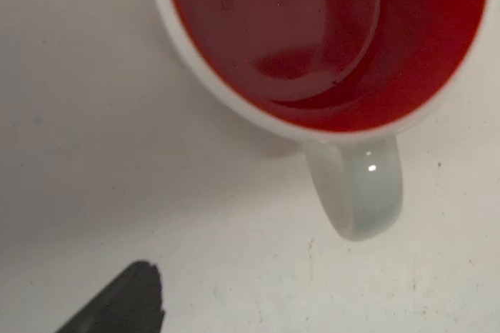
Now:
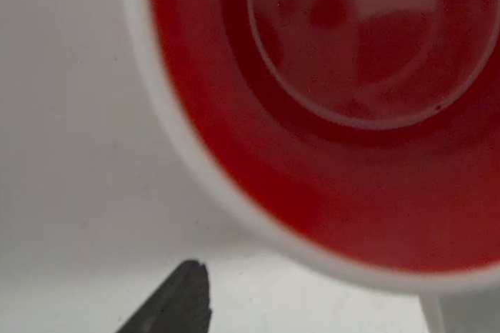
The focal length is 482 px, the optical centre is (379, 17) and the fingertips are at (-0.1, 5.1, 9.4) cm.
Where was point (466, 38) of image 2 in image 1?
[353, 27]
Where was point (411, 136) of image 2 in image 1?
[319, 100]
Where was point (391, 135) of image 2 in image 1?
[306, 101]
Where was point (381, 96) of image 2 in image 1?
[287, 71]
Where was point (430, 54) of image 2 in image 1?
[326, 40]
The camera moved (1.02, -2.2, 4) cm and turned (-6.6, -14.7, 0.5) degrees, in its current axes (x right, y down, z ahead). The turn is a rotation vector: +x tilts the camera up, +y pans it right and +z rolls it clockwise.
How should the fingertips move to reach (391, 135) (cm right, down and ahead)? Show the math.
In image 1: (306, 101)
Lens distortion: small
Corrected for the turn = (306, 101) rotated by (6.6, 14.7, -0.5) degrees = (431, 44)
Shift in y = 44 - 135 = -91 px
Pixels from centre = 44 - 17 = 27 px
Depth = (focal length × move down - pixels from centre × move ahead) / shift = (482 × (-2.2) - 27 × 4) / (-91) = (-1060.4 - 108) / (-91) = -1168.4 / (-91) = 12.8 cm
Right of the camera ≈ 0.3 cm
Down from the camera ≈ 2.9 cm
Offset = (right, down, depth) - fingertips = (0.3, 2.9, 12.8) - (-0.1, 5.1, 9.4) = (0.4, -2.2, 3.4) cm
Would the fingertips close on that exact spot? no
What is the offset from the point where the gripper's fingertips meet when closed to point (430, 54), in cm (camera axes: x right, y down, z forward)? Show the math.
In image 1: (326, 40)
Lens distortion: small
Corrected for the turn = (326, 40) rotated by (6.6, 14.7, -0.5) degrees = (450, -16)
Shift in y = -16 - 54 = -70 px
Pixels from centre = -16 - 17 = -33 px
Depth = (focal length × move down - pixels from centre × move ahead) / shift = (482 × (-2.2) - (-33) × 4) / (-70) = (-1060.4 - (-132)) / (-70) = -928.4 / (-70) = 13.3 cm
Right of the camera = (x - centre x) × depth / focal length = (430 - 379) × 13.3 / 482 = 1.4 cm
Down from the camera = (y - centre y) × depth / focal length = (54 - 17) × 13.3 / 482 = 1.0 cm
Offset = (right, down, depth) - fingertips = (1.4, 1.0, 13.3) - (-0.1, 5.1, 9.4) = (1.5, -4.1, 3.9) cm
Would the fingertips close on that exact spot? no
